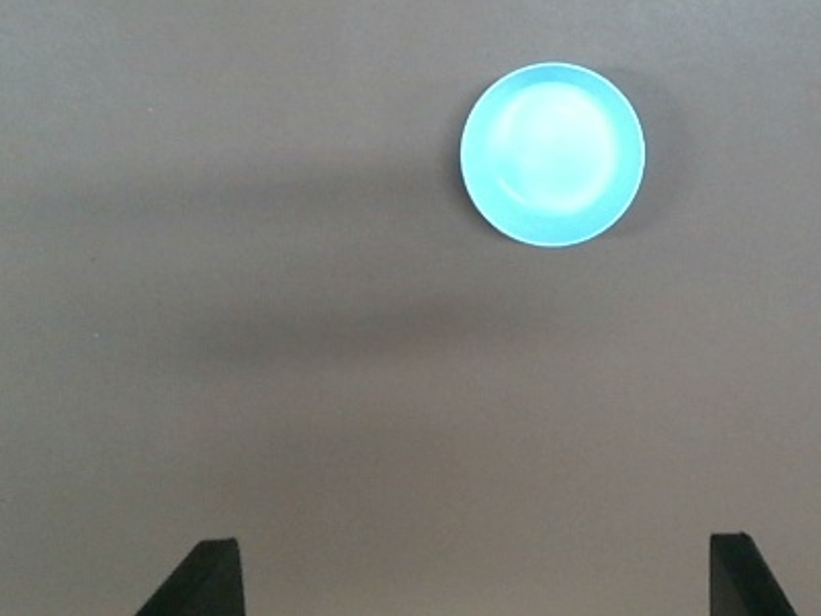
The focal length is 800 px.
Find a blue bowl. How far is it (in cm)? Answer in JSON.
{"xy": [553, 158], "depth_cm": 56.0}
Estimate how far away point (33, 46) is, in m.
0.556
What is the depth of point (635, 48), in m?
0.542
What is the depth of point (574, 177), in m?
0.563
